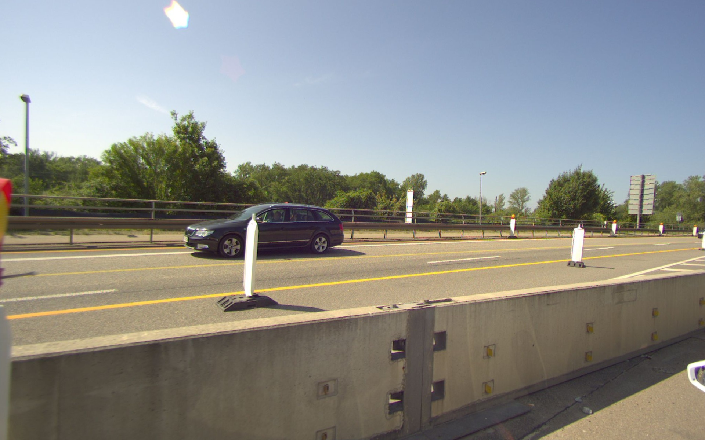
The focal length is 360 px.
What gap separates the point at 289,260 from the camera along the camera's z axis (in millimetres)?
9616

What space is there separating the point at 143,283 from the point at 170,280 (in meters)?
0.56

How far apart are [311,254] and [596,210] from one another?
167 ft

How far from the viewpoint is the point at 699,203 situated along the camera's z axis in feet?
239

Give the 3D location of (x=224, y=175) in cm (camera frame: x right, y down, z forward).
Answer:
(-601, -211, 1657)

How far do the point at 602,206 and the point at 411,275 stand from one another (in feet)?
173

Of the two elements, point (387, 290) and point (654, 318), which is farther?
point (387, 290)

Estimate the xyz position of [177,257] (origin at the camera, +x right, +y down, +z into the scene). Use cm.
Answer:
(-457, 87, 929)

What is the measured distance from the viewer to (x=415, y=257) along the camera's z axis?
11.5 meters

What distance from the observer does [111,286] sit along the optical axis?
614 centimetres

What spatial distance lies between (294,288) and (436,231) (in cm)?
1456

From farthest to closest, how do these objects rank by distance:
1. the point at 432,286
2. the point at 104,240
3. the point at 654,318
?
the point at 104,240, the point at 432,286, the point at 654,318

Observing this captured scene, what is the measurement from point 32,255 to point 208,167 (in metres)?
8.71

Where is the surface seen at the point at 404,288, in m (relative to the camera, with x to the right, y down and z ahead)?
(0.95, 1.23, 7.07)

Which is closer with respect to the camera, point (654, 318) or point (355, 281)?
point (654, 318)

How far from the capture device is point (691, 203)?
237ft

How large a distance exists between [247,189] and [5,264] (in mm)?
11141

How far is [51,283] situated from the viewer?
6.29 metres

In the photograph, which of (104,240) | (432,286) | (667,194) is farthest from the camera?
(667,194)

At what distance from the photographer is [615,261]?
13.0 meters

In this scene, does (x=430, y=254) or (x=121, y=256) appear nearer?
(x=121, y=256)

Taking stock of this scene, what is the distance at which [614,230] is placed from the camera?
3545 cm

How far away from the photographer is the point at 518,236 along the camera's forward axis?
23.1 m
